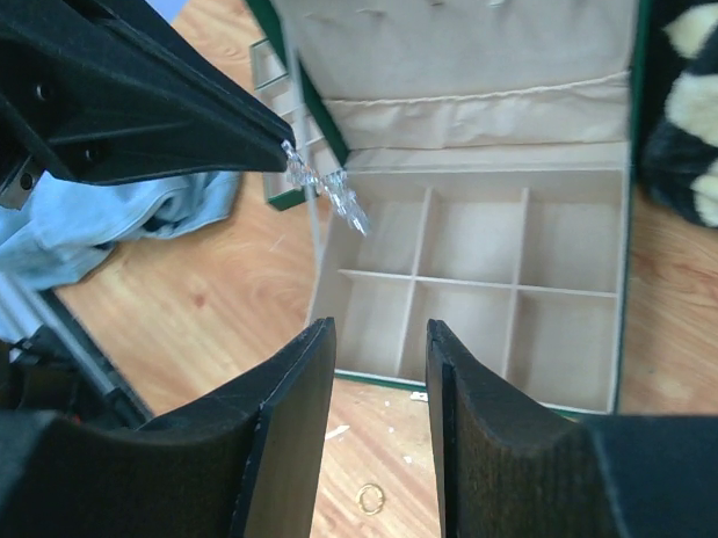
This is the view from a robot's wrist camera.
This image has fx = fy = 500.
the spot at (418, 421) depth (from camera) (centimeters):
40
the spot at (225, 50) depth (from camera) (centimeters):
64
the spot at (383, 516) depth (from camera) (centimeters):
39
